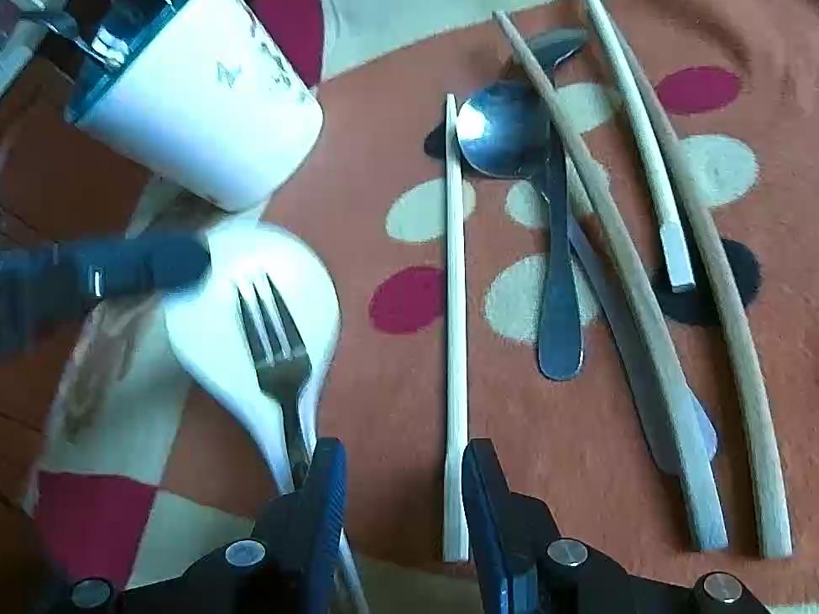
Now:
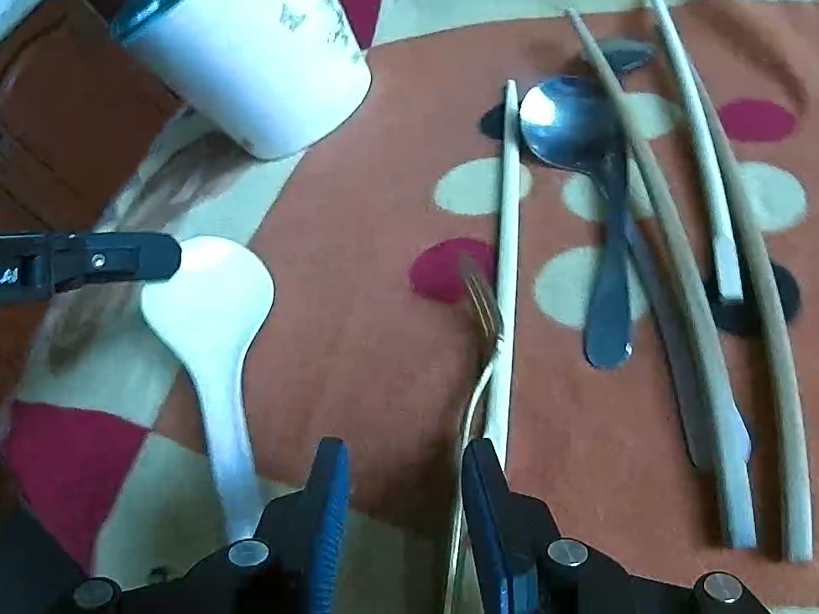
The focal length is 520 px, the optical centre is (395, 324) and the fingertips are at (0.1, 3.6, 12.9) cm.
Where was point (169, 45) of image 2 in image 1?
[120, 120]
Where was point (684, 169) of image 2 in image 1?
[624, 156]
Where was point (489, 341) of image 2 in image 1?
[446, 368]
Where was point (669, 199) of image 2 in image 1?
[607, 192]
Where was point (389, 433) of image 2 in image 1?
[364, 473]
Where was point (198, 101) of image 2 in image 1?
[159, 167]
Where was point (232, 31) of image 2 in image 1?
[175, 97]
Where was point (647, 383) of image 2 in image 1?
[603, 390]
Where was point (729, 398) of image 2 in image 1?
[687, 393]
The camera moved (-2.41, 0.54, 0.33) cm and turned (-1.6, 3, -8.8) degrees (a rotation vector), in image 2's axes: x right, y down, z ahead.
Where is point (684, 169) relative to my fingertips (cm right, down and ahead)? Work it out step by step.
In image 1: (624, 156)
Lens distortion: too large to triangulate
Depth ~ 16.0 cm
Right of the camera ~ 10.4 cm
Down from the camera ~ -5.6 cm
From the fingertips = (right, down, depth) - fingertips = (10.4, -5.6, 16.0) - (0.1, 3.6, 12.9) = (10.3, -9.2, 3.1) cm
Between the fingers? no
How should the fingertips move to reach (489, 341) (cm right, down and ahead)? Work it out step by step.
In image 1: (446, 368)
Lens distortion: small
Without the rotation = (446, 368) rotated by (1.6, -3, 8.8) degrees = (412, 358)
Disparity in x = 412 - 489 = -77 px
Pixels from centre = 412 - 395 = 17 px
Depth = (focal length * move right - pixels from centre * move ahead) / disparity = (520 * (-2.41) - 17 * 0.33) / (-77) = (-1253.2 - 5.61) / (-77) = -1258.81 / (-77) = 16.3 cm
Right of the camera = (x - centre x) * depth / focal length = (489 - 395) * 16.3 / 520 = 2.9 cm
Down from the camera = (y - centre y) * depth / focal length = (341 - 324) * 16.3 / 520 = 0.5 cm
From the fingertips = (right, down, depth) - fingertips = (2.9, 0.5, 16.3) - (0.1, 3.6, 12.9) = (2.8, -3.1, 3.4) cm
Between the fingers? no
